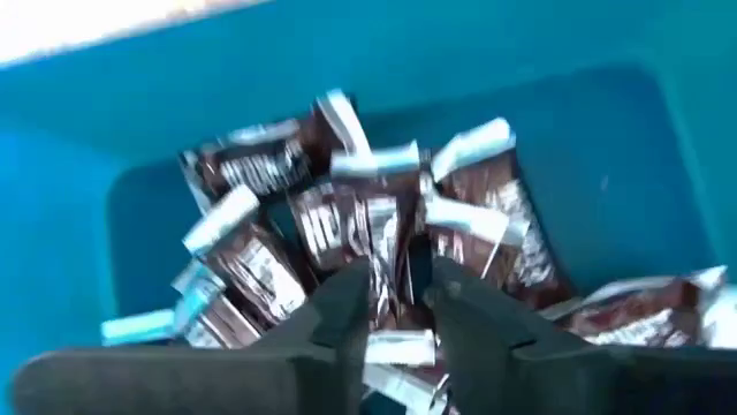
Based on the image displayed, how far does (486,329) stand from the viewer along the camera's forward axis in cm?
6.8

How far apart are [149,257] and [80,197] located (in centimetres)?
3.8

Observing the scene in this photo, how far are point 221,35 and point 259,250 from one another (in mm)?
69

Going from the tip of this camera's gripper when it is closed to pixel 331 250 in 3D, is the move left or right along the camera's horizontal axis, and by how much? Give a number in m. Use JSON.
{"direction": "left", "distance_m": 0.025}

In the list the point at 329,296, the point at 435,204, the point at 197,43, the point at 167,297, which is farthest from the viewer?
the point at 167,297

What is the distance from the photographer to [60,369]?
34 mm

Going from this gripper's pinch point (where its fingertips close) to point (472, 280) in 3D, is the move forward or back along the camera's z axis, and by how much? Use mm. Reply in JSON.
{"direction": "back", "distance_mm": 24}

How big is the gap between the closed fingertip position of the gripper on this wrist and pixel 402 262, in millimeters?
23

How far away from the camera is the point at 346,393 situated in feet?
0.22

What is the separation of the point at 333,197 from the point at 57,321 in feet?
0.38

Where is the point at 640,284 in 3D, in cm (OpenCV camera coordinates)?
(8.9, 2.4, 12.1)

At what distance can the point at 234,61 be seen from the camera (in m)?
0.11

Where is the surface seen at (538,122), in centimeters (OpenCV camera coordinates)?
(6.5, -3.4, 14.5)

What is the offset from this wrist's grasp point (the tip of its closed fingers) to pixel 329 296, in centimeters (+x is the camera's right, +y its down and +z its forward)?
(-1.9, -0.1, -3.3)

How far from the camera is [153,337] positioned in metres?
0.15

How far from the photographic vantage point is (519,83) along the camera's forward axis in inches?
5.80

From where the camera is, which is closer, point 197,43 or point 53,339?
point 197,43

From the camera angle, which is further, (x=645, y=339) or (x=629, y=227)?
(x=629, y=227)

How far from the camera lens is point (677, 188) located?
0.14m

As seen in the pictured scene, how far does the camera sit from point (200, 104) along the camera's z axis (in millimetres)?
129

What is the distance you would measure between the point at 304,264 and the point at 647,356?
116 mm

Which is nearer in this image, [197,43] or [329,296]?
[329,296]

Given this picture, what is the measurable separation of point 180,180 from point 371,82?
0.09 metres

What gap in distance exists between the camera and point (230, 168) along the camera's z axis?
0.14 meters

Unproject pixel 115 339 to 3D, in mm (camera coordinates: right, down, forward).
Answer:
(-103, 52, 148)

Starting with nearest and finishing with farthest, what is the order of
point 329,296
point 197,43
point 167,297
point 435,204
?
point 329,296
point 197,43
point 435,204
point 167,297

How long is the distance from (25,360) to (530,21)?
0.20 m
